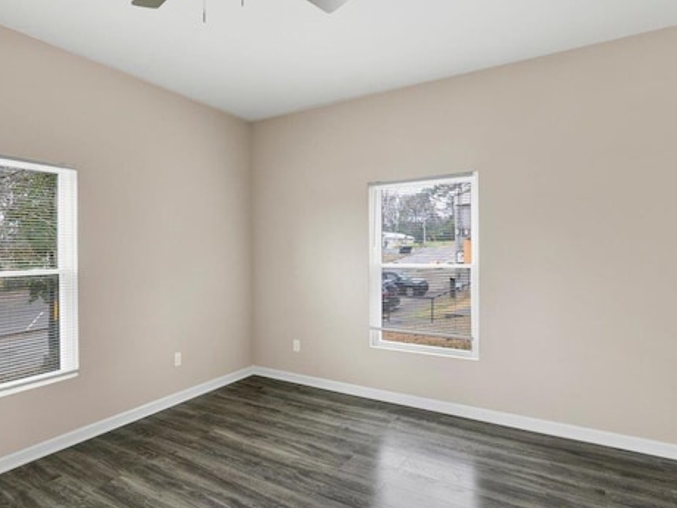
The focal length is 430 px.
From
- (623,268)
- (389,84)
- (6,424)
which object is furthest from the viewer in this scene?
(389,84)

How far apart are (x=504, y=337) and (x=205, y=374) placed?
2.76 m

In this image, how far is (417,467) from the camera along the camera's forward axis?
2.89 metres

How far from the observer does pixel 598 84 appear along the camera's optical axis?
333 cm

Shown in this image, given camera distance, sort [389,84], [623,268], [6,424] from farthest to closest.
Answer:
[389,84] > [623,268] > [6,424]

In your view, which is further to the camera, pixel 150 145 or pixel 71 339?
pixel 150 145

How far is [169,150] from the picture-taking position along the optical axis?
3.82 m

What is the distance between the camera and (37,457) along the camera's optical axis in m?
2.73

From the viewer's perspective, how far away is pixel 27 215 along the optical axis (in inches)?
110

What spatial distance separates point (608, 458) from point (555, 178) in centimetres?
196

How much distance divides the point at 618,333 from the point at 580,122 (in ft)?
4.99

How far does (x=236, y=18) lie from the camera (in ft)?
8.88

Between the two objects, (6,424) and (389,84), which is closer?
(6,424)

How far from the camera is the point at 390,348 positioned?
4154 millimetres

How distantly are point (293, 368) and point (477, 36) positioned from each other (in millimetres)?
3441

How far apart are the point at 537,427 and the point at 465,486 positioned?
1.14m

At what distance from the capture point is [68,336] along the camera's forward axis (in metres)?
3.01

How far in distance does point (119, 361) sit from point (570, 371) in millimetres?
3467

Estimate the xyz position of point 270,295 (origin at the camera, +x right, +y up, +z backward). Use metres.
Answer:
(-0.78, -0.46, -4.78)

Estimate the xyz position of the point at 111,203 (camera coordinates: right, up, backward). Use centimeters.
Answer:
(-182, 40, -327)

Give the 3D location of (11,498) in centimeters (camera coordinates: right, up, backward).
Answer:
(-188, -140, -228)

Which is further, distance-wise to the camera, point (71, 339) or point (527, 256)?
point (527, 256)

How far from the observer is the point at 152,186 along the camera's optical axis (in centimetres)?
363
